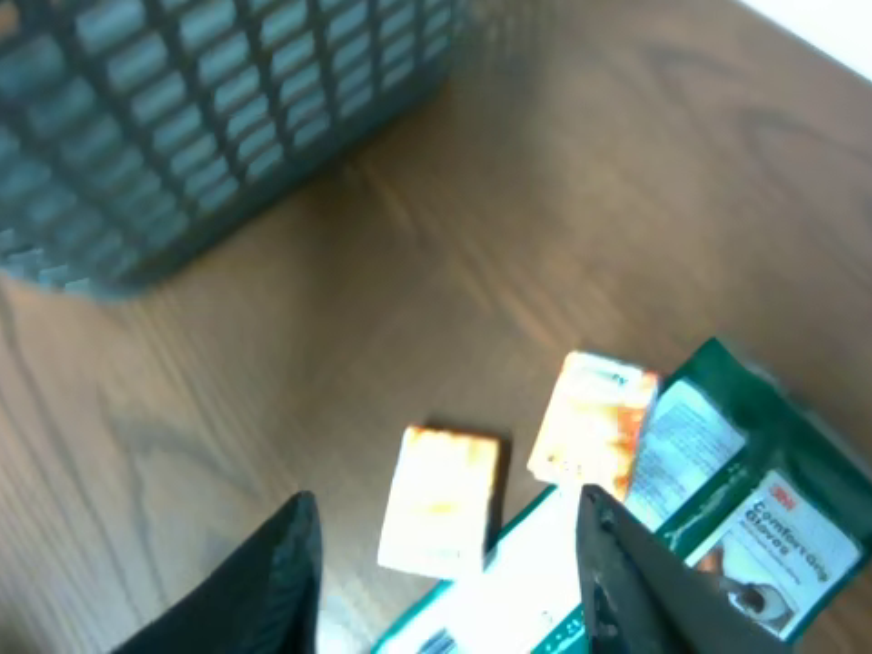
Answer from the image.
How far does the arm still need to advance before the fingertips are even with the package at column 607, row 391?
0.21 m forward.
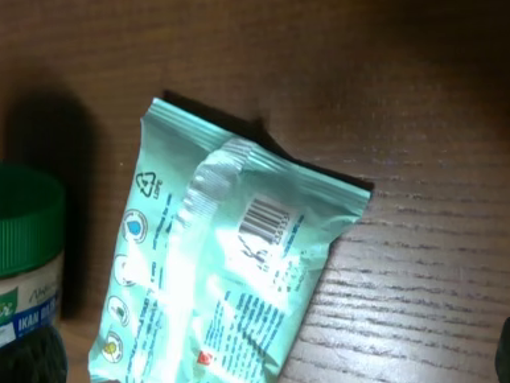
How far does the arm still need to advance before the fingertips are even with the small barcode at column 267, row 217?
0.05 m forward.
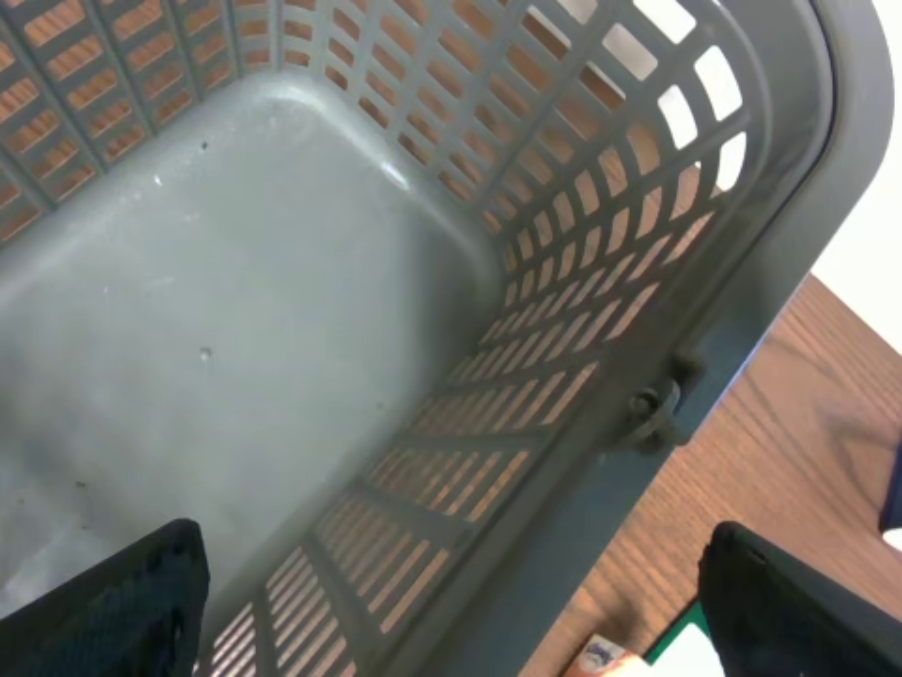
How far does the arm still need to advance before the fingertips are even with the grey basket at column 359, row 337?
0.28 m forward.
